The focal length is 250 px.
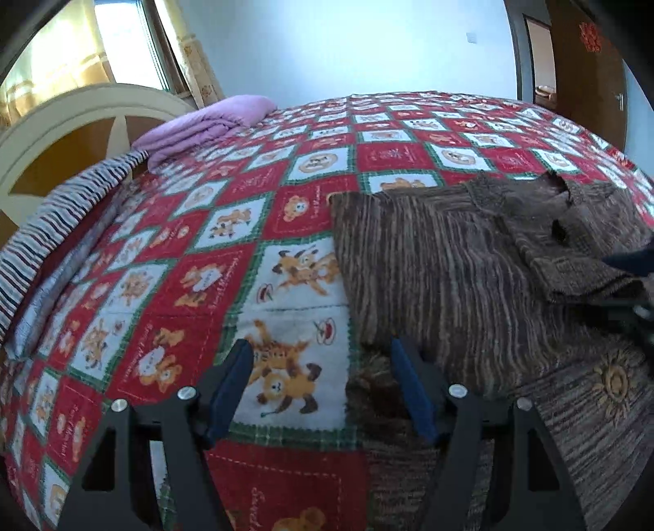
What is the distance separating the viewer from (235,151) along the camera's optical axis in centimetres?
51.2

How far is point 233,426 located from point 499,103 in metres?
1.175

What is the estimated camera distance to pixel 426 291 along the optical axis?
0.131 m

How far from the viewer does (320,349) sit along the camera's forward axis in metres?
0.131

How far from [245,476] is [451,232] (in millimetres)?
196

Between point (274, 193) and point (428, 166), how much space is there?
190mm

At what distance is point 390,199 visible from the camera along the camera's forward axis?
202mm

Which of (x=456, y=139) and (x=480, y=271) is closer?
(x=480, y=271)

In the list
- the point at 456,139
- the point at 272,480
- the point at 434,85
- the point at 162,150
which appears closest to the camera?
the point at 272,480

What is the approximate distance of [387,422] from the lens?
92 mm

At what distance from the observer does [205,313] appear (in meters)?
0.170

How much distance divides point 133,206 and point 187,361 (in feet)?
1.742

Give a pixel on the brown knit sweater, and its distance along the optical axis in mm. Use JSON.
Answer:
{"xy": [442, 278], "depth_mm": 133}

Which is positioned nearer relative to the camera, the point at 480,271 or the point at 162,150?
the point at 480,271

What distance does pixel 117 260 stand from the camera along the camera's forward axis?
29.0 centimetres

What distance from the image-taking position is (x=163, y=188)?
18.61 inches

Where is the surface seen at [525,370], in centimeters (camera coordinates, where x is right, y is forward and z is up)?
(10.4, 8.8, -4.6)

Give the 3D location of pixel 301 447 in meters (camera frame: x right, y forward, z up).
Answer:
(-0.008, 0.096, -0.078)
